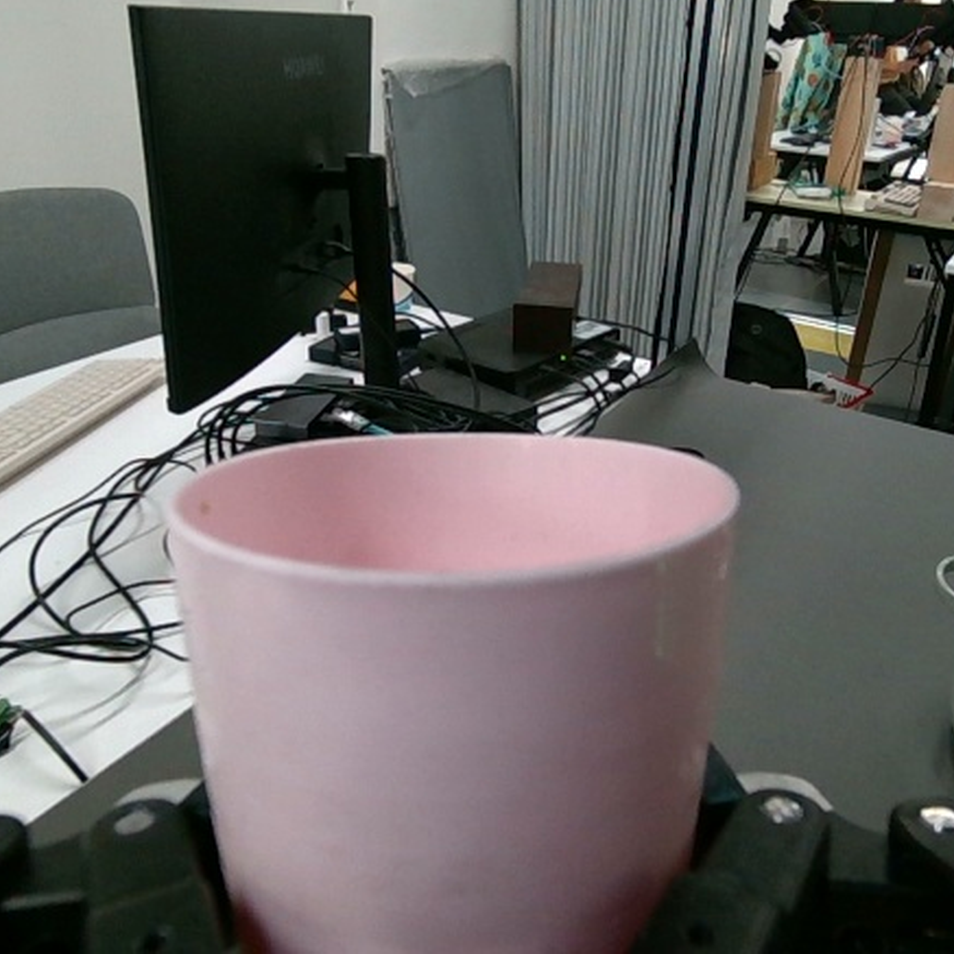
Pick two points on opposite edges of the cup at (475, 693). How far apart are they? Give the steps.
Physical span ≈ 5.9 cm
Edge pixels: (195, 693), (712, 693)
Apparent span = 712 - 195 = 517 px
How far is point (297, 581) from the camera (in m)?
0.079
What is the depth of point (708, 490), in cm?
11.4
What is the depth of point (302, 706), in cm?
8.4
